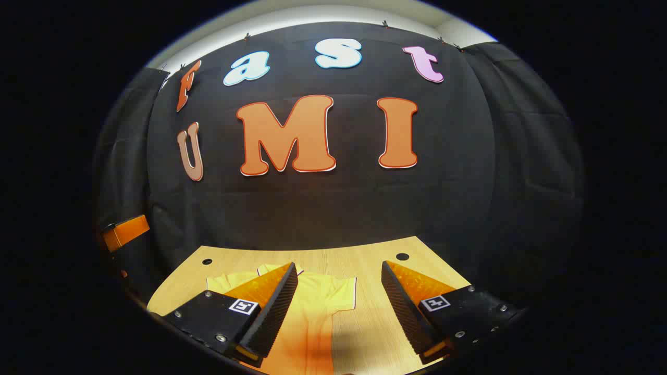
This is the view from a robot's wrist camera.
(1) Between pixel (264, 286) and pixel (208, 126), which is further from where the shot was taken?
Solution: pixel (208, 126)
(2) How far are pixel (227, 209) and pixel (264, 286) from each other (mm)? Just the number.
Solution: 636
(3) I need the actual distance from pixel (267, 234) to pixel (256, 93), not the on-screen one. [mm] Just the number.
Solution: 645
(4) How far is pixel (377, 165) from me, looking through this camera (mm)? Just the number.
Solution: 566
